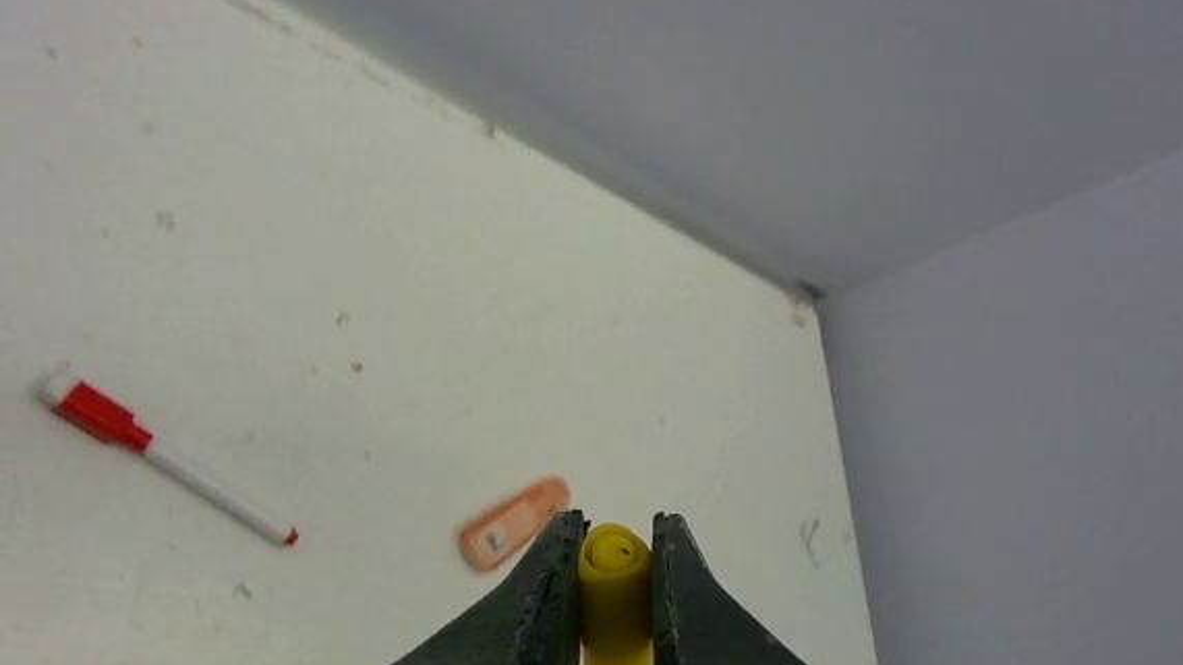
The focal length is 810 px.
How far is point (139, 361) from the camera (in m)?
0.337
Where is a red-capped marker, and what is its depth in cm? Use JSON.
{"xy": [71, 396], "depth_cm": 30.4}
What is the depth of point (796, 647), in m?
0.655
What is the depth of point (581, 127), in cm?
62.0
